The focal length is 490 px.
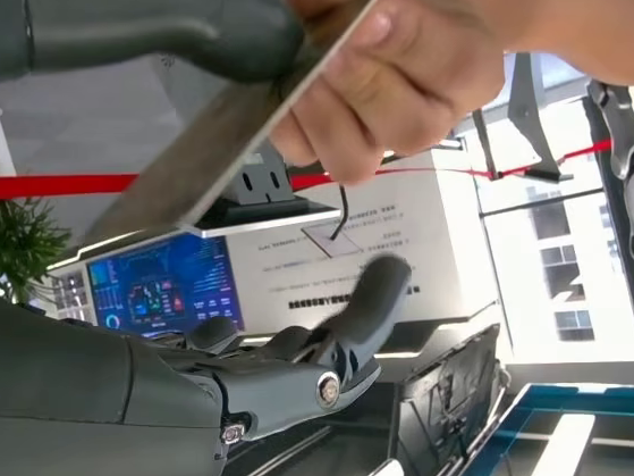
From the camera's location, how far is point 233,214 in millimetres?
1246

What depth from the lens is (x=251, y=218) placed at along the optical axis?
1275 millimetres

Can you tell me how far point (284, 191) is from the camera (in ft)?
4.353

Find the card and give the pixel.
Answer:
(238, 132)

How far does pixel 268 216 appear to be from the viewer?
51.37 inches
